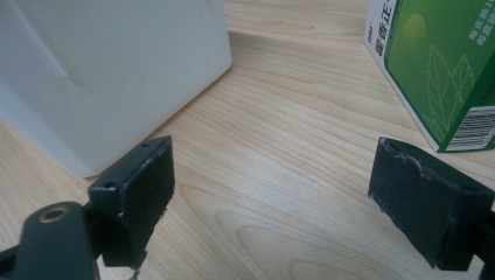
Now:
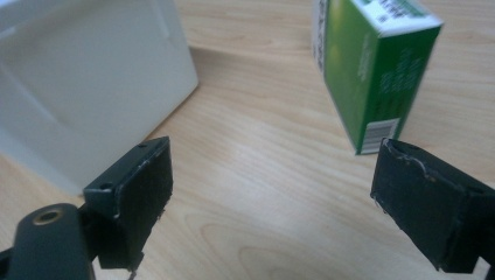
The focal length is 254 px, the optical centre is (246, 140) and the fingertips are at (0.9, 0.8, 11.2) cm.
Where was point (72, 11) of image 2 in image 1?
out of view
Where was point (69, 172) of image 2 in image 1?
[79, 148]
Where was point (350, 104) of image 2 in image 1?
[439, 85]
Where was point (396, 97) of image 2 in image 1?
out of view
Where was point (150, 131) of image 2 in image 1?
[173, 112]
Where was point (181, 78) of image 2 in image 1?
[215, 54]
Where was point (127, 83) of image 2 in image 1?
[156, 46]
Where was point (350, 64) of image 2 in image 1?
[444, 35]
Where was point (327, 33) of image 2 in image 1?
[400, 3]
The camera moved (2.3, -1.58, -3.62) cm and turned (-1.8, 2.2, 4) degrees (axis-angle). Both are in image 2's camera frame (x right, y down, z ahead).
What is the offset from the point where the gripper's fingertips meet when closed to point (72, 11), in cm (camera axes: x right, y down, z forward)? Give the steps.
Match in image 1: out of view, so can't triangulate
Estimated depth ≈ 14.3 cm
Right of the camera ≈ -9.9 cm
Down from the camera ≈ -7.4 cm
From the fingertips = (right, down, depth) - fingertips = (-9.9, -7.4, 14.3) - (0.9, 0.8, 11.2) = (-10.8, -8.2, 3.1) cm
Between the fingers? no
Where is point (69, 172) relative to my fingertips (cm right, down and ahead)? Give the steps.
Match in image 1: (79, 148)
Lens distortion: small
Without the rotation = (79, 148) rotated by (1.8, -2.2, -4) degrees = (66, 152)
Parallax in y = 152 - 172 = -20 px
Pixels from centre = 152 - 140 = 12 px
Depth = (focal length * move down - pixels from centre * move ahead) / parallax = (254 * (-1.58) - 12 * (-3.62)) / (-20) = (-401.32 - (-43.44)) / (-20) = -357.88 / (-20) = 17.9 cm
Right of the camera = (x - centre x) * depth / focal length = (69 - 246) * 17.9 / 254 = -12.5 cm
Down from the camera = (y - centre y) * depth / focal length = (172 - 140) * 17.9 / 254 = 2.3 cm
From the fingertips = (right, down, depth) - fingertips = (-12.5, 2.3, 17.9) - (0.9, 0.8, 11.2) = (-13.4, 1.5, 6.7) cm
Between the fingers? no
